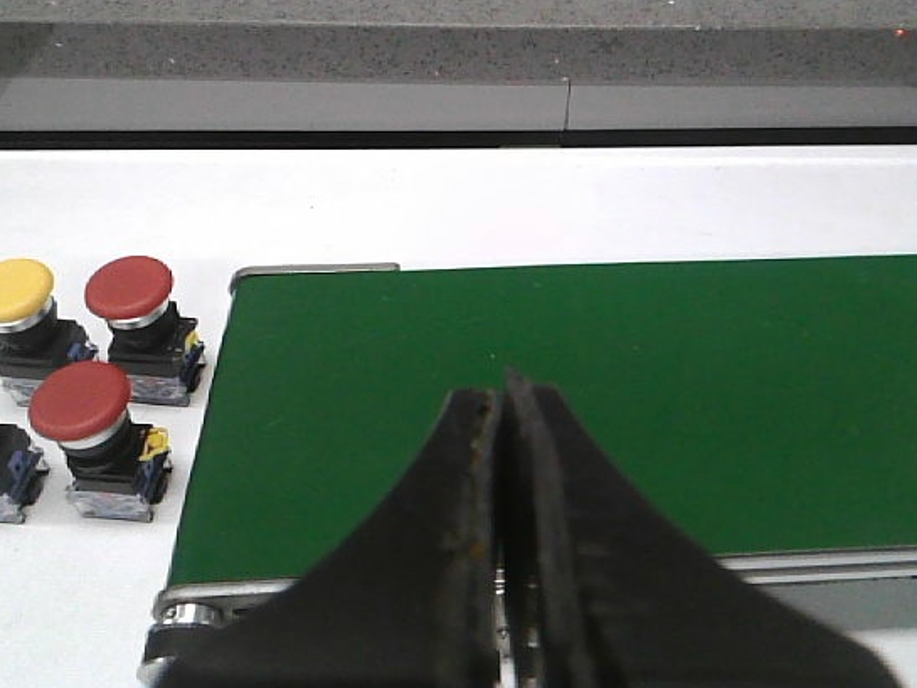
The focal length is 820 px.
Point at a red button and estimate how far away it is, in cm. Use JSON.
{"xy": [128, 288], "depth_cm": 37.7}
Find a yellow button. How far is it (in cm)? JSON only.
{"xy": [9, 290], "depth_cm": 37.3}
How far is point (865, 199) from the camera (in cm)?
55.0
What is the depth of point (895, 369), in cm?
36.1
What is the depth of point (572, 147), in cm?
58.8
